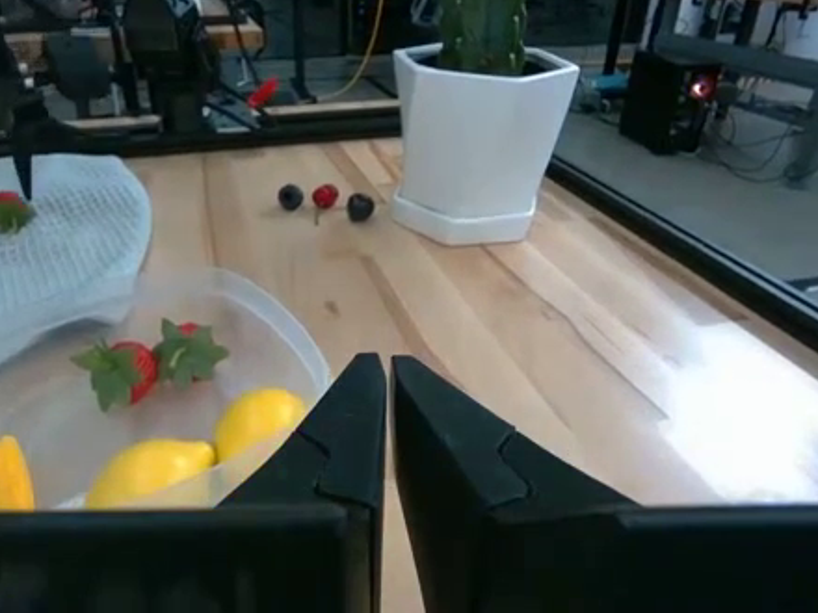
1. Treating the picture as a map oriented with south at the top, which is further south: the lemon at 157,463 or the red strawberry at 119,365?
the red strawberry
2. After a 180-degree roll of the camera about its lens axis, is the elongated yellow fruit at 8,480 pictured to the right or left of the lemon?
right
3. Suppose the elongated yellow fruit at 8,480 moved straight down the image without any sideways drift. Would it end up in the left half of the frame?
yes
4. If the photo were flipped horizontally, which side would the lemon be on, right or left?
right
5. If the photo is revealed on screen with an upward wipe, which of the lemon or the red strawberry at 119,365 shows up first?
the lemon
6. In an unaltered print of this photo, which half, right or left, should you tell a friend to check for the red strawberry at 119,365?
left
